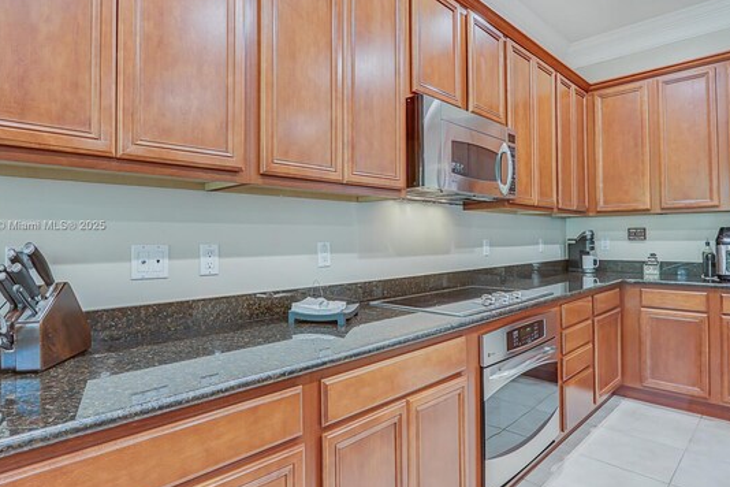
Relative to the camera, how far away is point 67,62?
1.09 meters

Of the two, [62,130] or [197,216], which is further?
[197,216]

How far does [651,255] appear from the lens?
3442 millimetres

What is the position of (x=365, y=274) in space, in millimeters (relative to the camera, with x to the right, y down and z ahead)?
(3, 149, 2189)

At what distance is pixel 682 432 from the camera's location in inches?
107

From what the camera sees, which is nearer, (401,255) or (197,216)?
(197,216)

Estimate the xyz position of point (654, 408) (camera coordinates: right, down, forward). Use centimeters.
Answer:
(199, 113, 309)

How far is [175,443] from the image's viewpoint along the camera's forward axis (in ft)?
3.14

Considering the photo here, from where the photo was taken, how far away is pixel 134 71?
118 cm

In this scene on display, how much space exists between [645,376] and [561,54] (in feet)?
8.83

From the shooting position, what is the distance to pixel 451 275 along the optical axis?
2684mm

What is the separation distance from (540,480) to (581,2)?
10.3ft

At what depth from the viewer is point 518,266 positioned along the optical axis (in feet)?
10.8

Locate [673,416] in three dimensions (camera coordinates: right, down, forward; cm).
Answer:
(203, 114, 296)

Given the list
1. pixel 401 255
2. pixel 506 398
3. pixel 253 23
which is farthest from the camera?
pixel 401 255

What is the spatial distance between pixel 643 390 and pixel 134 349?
3319 millimetres

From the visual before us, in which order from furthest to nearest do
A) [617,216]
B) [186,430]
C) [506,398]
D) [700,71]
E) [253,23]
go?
[617,216] > [700,71] > [506,398] > [253,23] > [186,430]

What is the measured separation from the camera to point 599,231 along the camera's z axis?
3.85 m

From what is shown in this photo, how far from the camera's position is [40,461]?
80 cm

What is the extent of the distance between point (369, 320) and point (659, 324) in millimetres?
2427

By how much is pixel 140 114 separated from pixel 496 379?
161 centimetres

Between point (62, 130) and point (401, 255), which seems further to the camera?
point (401, 255)

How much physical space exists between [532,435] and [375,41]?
1899mm
